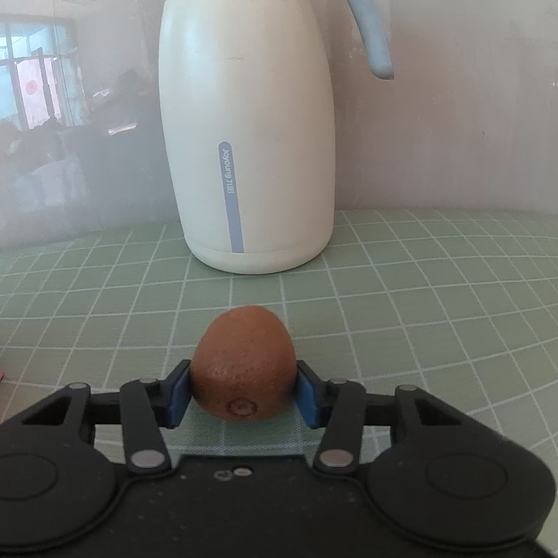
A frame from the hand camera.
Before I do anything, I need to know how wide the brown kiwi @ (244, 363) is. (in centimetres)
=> 4.0 cm
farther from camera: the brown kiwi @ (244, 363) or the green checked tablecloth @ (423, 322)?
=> the green checked tablecloth
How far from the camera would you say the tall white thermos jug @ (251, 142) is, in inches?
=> 6.9 in
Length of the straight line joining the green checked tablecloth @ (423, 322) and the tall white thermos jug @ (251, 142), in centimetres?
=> 15.4 cm
